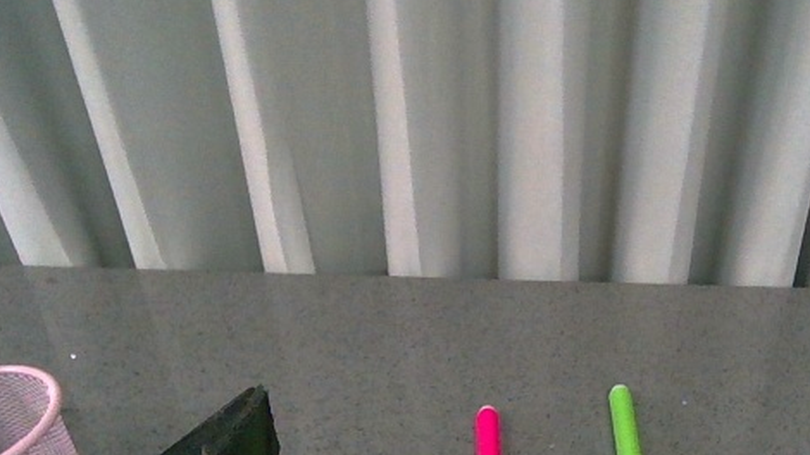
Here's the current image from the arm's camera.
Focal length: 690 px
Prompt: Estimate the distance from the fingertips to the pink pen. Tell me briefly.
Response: Approximately 35.6 centimetres.

